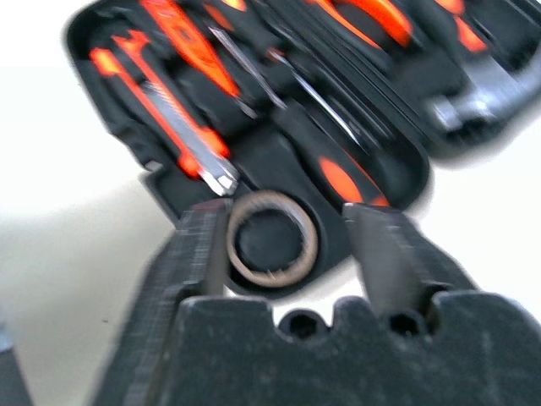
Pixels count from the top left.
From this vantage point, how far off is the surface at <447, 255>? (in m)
Maybe 0.073 m.
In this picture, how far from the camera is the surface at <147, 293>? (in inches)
2.8 in.
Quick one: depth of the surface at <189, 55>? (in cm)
Around 22.4 cm.
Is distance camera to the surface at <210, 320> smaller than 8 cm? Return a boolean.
True
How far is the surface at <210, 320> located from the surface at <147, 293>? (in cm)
It's about 2.0 cm.
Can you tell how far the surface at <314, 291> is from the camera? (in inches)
7.6 in, roughly.
